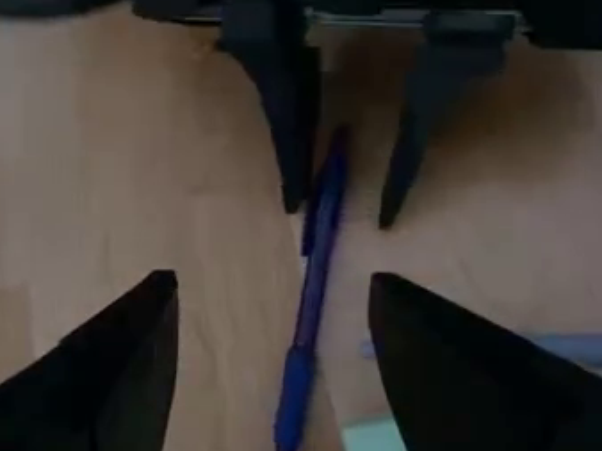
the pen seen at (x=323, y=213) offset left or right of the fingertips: Right 35 mm
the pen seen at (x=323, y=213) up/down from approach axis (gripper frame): Down 37 mm
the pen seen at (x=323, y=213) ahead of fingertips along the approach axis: 138 mm
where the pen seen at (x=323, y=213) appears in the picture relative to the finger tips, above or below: Above
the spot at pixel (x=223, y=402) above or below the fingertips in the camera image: Below
